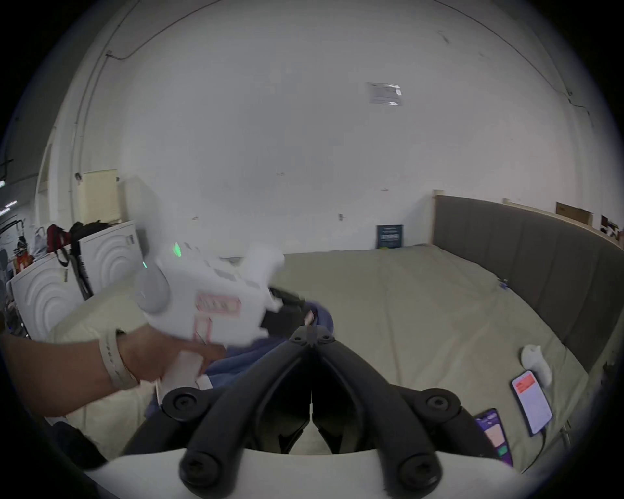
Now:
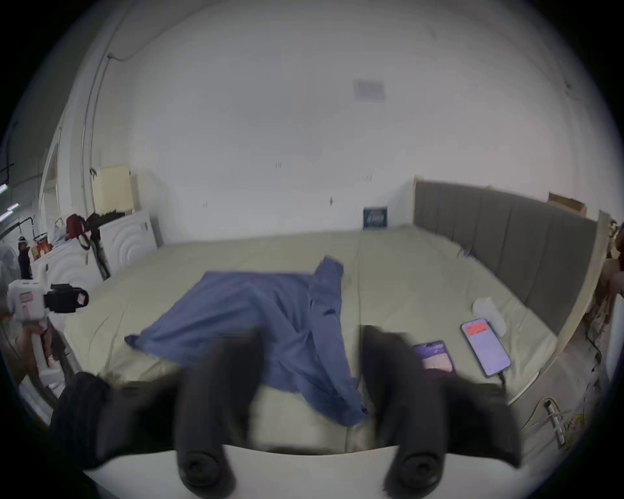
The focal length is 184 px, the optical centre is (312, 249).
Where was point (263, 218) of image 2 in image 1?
[261, 235]
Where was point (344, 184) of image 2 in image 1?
[355, 197]
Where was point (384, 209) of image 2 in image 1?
[400, 226]
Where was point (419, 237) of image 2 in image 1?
[446, 262]
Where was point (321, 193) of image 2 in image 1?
[329, 207]
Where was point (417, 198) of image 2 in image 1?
[437, 215]
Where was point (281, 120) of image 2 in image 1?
[284, 121]
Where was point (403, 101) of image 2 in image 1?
[420, 106]
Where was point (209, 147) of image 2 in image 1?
[201, 151]
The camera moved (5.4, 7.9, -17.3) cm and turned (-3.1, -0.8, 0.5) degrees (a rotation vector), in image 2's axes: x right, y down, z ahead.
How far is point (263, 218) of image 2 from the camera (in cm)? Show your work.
Match in image 1: (261, 235)
Lens distortion: small
Without the rotation = (261, 235) rotated by (3.1, 0.8, -0.5) degrees = (263, 225)
Shift in y = 225 - 218 = 7 px, too small to triangulate
Estimated depth ≈ 131.5 cm
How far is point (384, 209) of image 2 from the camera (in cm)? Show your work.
Match in image 1: (400, 226)
Lens distortion: too large to triangulate
Estimated depth ≈ 123.7 cm
